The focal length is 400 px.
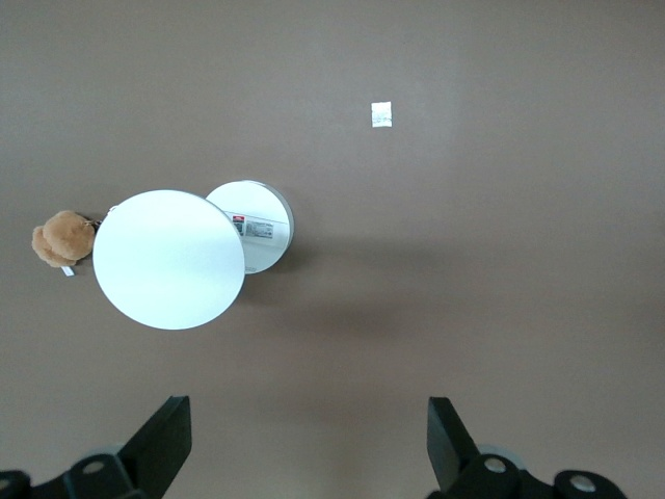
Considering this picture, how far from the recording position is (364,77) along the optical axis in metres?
0.491

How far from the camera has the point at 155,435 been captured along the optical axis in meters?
0.122

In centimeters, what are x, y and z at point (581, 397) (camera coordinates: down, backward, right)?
(20.5, -57.1, 35.1)

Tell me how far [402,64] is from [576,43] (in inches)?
8.13

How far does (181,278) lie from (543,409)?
0.534 metres

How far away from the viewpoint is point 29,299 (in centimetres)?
56.7

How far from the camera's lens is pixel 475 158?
0.507 metres

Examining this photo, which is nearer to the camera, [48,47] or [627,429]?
[48,47]

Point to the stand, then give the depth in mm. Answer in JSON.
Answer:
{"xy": [170, 258], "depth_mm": 321}

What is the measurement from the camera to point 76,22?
0.488 meters

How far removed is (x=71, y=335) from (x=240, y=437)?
0.287m

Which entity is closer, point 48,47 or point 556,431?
point 48,47

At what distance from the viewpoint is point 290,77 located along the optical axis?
0.493 metres

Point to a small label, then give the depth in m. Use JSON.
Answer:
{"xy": [381, 114], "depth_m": 0.499}

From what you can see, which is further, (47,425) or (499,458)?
(47,425)

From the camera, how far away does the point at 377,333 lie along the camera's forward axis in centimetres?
56.0

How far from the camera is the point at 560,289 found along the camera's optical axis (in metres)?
0.539

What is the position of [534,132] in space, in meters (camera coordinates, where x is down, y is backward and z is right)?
(-0.151, -0.498, 0.248)

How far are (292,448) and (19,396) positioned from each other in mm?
417
